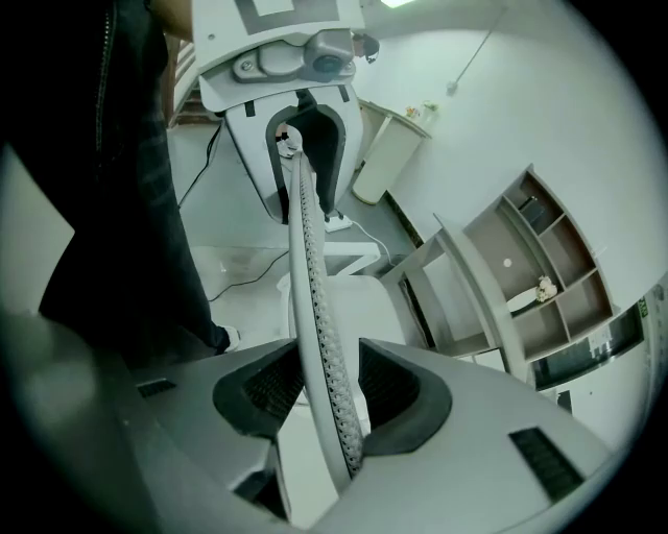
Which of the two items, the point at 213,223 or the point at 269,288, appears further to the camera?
the point at 269,288

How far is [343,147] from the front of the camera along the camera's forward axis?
11.4 centimetres

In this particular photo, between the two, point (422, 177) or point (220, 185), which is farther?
point (422, 177)

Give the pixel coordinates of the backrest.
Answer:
(309, 271)

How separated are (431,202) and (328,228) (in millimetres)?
892

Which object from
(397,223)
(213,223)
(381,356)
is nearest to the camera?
(381,356)

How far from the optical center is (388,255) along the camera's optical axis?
103.9 cm

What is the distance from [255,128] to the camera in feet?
0.269

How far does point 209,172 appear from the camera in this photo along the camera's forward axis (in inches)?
33.20

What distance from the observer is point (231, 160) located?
0.992 meters

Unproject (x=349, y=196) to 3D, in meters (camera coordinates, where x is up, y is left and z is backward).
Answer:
(0.573, -0.123, -1.269)

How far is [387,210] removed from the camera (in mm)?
1413

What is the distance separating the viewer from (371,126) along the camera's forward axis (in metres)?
1.237

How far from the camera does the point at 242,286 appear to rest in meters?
0.801

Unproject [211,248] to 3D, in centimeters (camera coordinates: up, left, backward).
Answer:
(7.0, 56.7, -61.4)

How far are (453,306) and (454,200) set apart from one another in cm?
75.0

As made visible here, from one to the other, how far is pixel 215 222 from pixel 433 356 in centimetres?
93.6

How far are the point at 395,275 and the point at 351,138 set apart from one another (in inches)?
45.82
